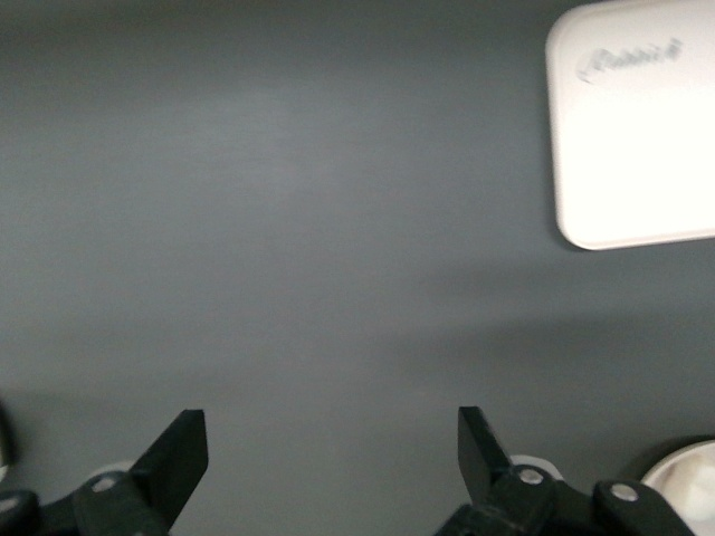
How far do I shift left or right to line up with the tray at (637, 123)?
26.8 centimeters right.
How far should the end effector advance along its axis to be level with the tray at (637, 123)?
25.3 centimeters ahead.
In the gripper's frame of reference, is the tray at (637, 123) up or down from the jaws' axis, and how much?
It's 18.0 centimeters up.
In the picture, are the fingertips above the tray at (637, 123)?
No.
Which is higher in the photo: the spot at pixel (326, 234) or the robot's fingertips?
In the photo, the spot at pixel (326, 234) appears higher than the robot's fingertips.
